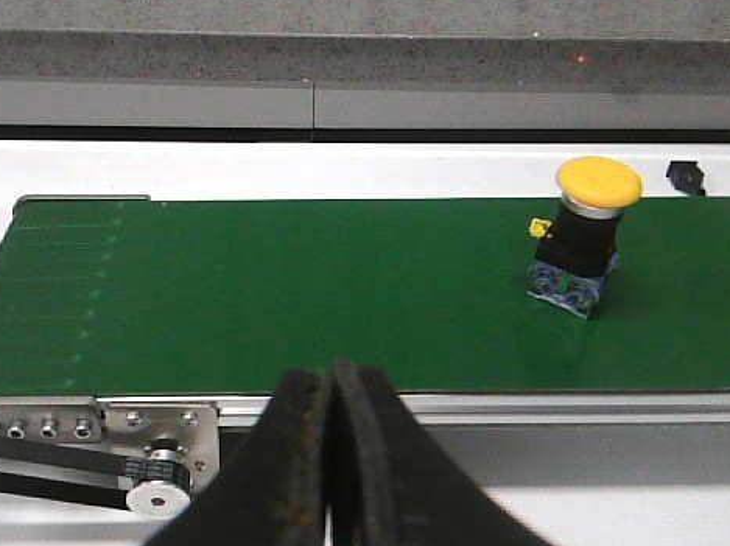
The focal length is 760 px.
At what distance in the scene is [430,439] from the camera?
94 millimetres

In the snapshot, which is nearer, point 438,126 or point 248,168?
point 248,168

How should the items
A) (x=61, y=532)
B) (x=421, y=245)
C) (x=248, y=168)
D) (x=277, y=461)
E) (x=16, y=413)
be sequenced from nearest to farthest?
(x=277, y=461), (x=16, y=413), (x=61, y=532), (x=421, y=245), (x=248, y=168)

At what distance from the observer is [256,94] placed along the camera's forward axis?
1.991 ft

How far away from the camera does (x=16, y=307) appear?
37.5 centimetres

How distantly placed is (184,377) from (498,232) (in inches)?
7.72

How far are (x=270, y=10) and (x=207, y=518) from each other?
583mm

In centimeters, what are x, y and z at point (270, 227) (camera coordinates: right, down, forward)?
(-5.4, -2.6, 43.4)

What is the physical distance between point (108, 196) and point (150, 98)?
0.187 meters

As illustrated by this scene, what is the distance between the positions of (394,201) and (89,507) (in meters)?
0.235

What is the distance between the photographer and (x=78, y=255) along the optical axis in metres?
0.407

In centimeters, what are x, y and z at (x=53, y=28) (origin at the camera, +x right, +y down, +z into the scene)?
(-23.4, -18.4, 56.0)

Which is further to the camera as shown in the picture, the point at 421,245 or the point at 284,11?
the point at 284,11

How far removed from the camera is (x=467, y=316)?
384 millimetres

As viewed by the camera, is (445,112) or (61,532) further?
(445,112)

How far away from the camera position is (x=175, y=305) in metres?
0.382

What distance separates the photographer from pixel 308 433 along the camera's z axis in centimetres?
9.5

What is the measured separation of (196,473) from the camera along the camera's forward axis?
36.5 cm

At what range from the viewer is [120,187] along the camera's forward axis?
57.4 cm

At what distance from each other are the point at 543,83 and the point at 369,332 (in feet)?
1.087

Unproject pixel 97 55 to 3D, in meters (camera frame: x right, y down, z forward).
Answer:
(-0.206, -0.168, 0.575)

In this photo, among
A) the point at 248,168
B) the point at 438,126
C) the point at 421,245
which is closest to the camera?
the point at 421,245
